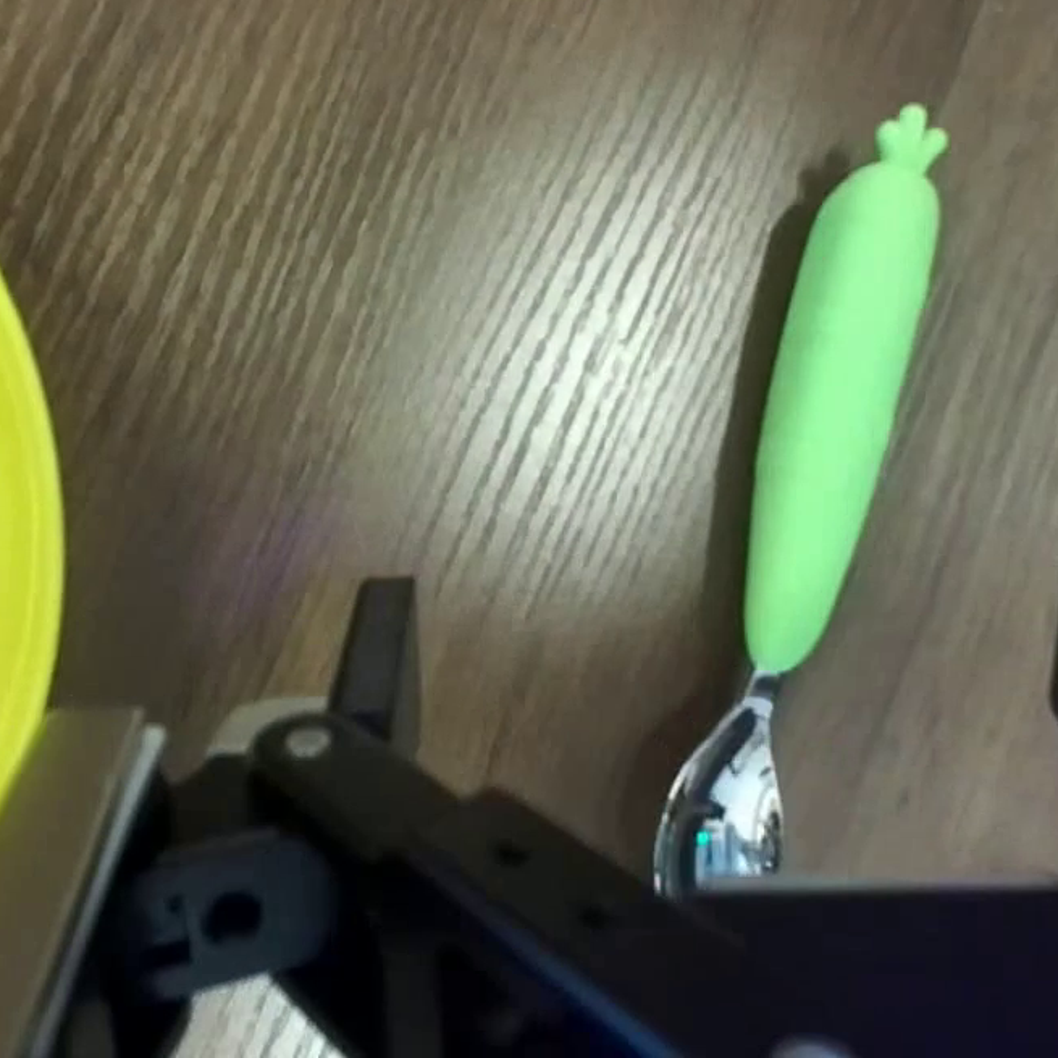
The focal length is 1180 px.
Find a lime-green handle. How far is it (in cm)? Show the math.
Pixel: (842, 361)
Edge pixels: (766, 673), (905, 108)
Size in the image = sqrt((905 - 766)^2 + (673 - 108)^2) = 582 px
Real size: about 10.6 cm
Depth = focal length * real size / size in the image = 1180 * 10.6 / 582 = 21.5 cm
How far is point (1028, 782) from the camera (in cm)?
22.8
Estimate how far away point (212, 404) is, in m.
0.191
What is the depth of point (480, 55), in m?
0.202
